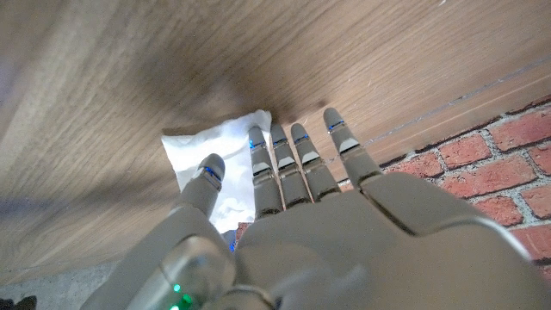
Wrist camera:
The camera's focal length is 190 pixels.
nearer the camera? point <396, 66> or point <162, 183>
Point <396, 66>.
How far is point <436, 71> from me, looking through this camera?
196mm.
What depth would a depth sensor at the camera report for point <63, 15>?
77mm.
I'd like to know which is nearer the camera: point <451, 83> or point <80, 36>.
Point <80, 36>.
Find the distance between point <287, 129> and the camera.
210mm.
